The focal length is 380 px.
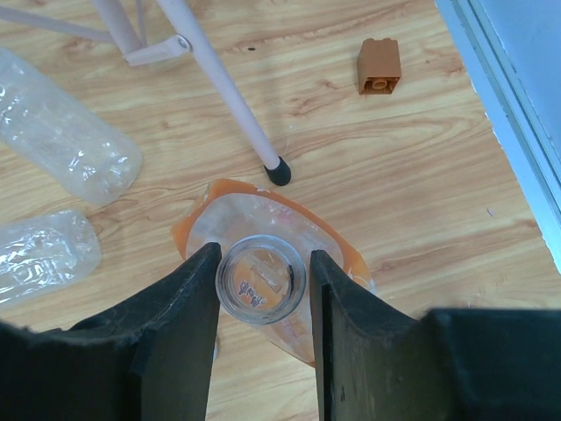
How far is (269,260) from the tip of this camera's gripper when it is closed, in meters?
0.013

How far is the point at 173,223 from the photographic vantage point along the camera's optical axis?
0.333 metres

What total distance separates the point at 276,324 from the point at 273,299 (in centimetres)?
1.5

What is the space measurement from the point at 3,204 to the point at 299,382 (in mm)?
302

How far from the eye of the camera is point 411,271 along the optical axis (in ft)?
1.076

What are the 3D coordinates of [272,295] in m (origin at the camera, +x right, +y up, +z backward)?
(-0.004, -0.037, -0.164)

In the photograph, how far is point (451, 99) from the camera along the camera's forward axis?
0.367 m

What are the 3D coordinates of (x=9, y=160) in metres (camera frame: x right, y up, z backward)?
(-0.250, 0.046, -0.343)

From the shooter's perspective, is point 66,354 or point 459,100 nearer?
point 66,354

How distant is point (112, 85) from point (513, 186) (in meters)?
0.392

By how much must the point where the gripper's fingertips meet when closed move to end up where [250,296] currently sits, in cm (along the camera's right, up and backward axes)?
(-0.7, -2.0, -1.5)

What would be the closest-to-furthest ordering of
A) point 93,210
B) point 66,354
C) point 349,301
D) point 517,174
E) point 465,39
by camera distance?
point 66,354 → point 349,301 → point 93,210 → point 517,174 → point 465,39

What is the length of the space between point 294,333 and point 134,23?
1.170ft

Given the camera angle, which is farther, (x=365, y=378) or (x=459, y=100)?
(x=459, y=100)

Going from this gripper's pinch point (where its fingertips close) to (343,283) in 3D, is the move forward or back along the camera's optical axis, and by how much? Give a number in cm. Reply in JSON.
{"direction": "back", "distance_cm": 4.7}

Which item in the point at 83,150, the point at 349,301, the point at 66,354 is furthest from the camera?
the point at 83,150

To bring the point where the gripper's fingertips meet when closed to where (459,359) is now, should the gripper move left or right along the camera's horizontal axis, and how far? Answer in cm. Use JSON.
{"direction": "right", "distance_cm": 2.1}

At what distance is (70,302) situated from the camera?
316mm

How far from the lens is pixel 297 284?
0.159m

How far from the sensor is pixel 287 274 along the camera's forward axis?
161 millimetres

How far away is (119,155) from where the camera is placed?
0.994 feet

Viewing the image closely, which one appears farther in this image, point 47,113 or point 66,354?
point 47,113

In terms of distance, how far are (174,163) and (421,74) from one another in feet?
0.840

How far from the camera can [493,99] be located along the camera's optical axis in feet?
1.238

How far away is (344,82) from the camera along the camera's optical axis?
36.8 centimetres

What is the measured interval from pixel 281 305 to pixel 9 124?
285mm

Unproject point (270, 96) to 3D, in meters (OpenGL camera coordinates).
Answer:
(-0.010, 0.110, -0.363)
